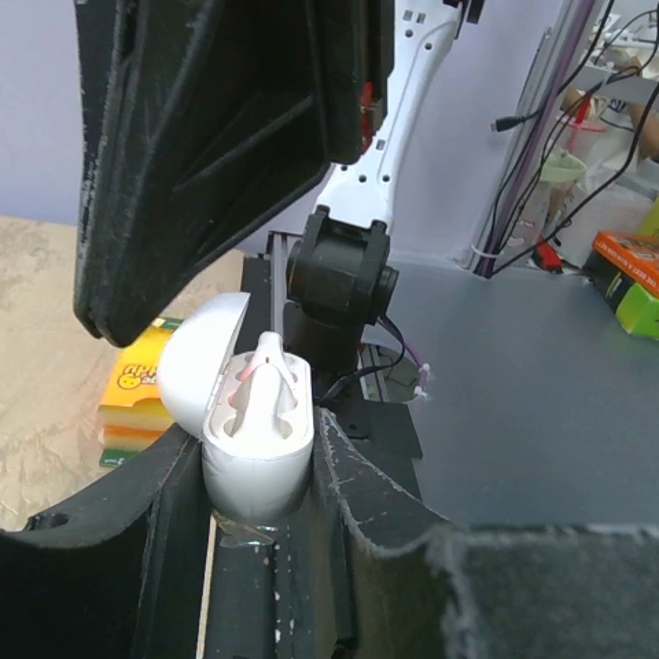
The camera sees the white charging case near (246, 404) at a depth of 0.120 m.
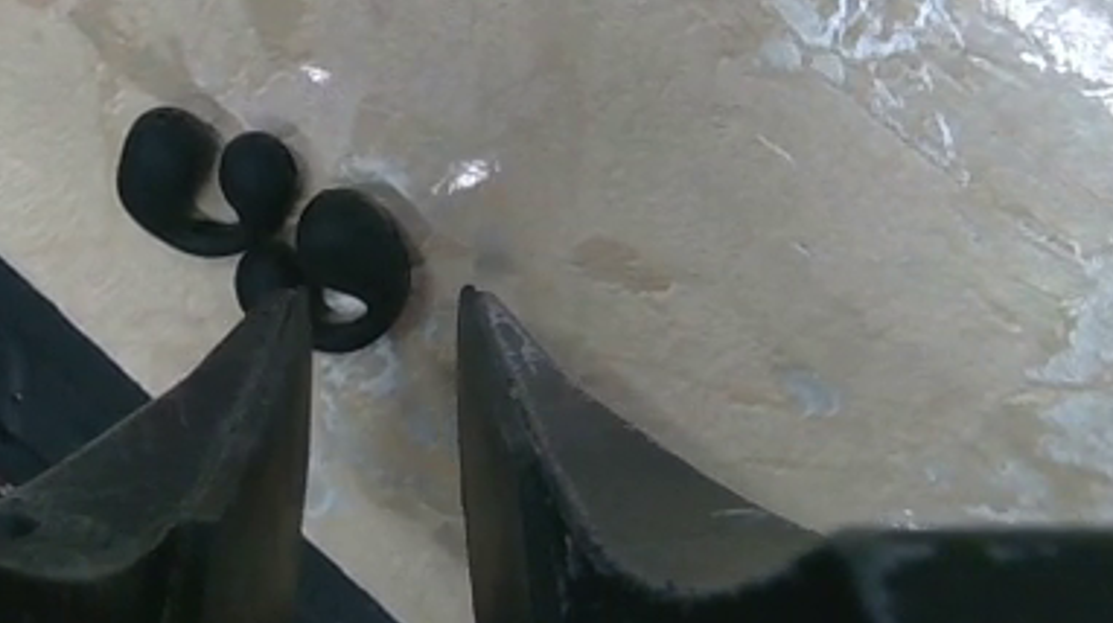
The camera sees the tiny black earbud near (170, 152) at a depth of 0.174 m.
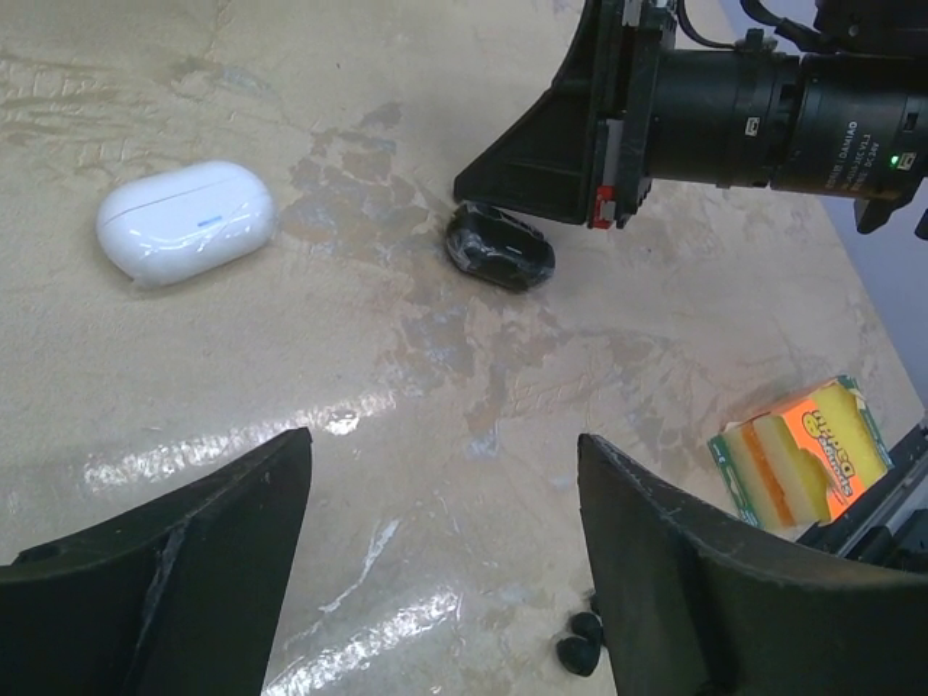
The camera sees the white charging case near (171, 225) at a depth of 0.205 m.
